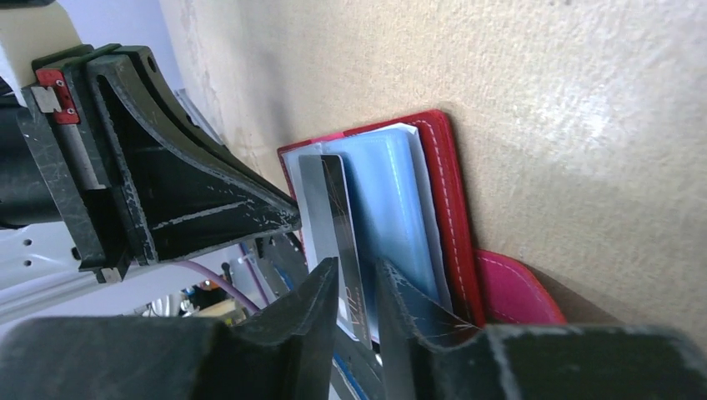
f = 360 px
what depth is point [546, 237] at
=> 0.083 m.
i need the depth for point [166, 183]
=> 0.178 m.
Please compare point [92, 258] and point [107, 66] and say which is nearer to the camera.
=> Point [107, 66].
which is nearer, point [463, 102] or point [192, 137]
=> Point [463, 102].
